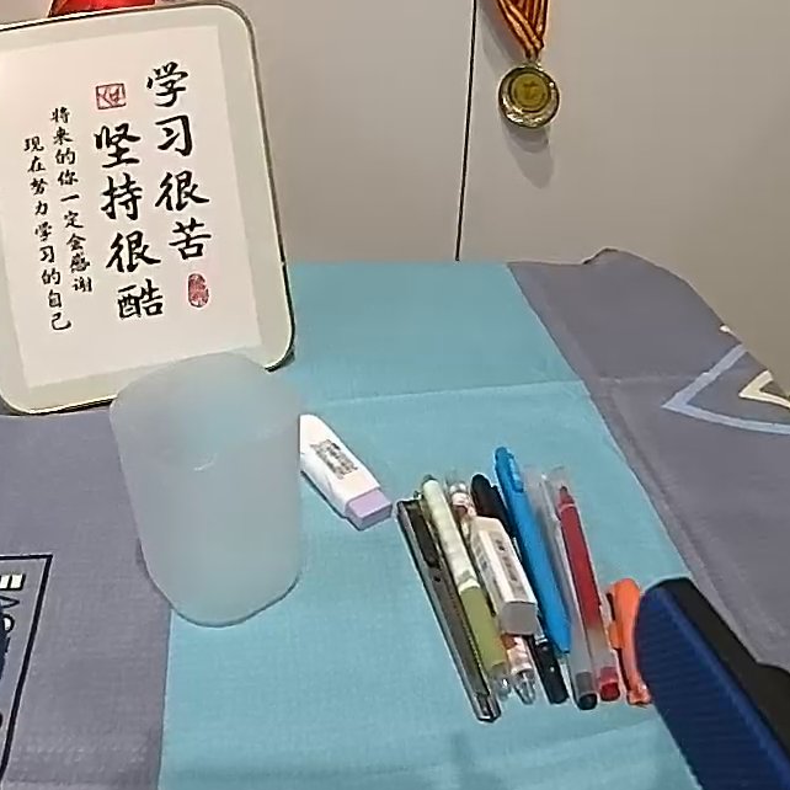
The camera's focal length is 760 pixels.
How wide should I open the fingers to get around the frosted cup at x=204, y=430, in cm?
6.7 cm.

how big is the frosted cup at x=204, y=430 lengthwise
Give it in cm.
11.3 cm.

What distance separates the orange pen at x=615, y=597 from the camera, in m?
0.321 m.

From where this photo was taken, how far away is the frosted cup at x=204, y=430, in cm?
31.9 cm.

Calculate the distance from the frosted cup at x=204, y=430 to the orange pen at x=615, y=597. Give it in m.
0.202 m.

